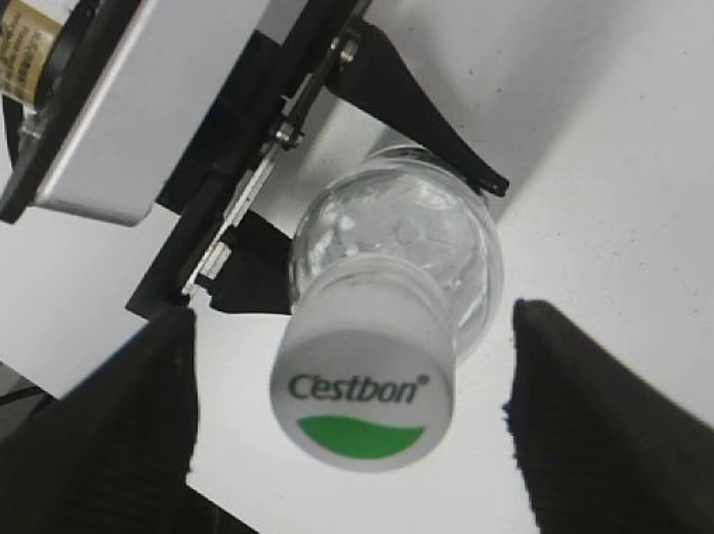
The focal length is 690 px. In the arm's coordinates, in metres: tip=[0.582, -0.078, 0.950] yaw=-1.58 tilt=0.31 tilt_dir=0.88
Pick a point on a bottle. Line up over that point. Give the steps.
Bottle: pixel (396, 268)
Going straight down, the gripper lands at: (354, 359)
Error right in the picture ≈ 0.004 m
Error up in the picture ≈ 0.013 m
Picture right, in the arm's axes = (cos(yaw), sin(yaw)) = (cos(-1.58), sin(-1.58)) = (-0.009, -1.000)
Picture up, in the arm's axes = (-sin(yaw), cos(yaw)) = (1.000, -0.009)
Move = error right × picture right + error up × picture up = 0.004 × (-0.009, -1.000) + 0.013 × (1.000, -0.009) = (0.013, -0.004) m
Target = tip + move = (0.582, -0.078) + (0.013, -0.004) = (0.595, -0.082) m
Length of the move = √(0.013² + (-0.004)²) = 0.014 m
Lined up before the move (within 0.02 m)? 0.014 < 0.02, so yes
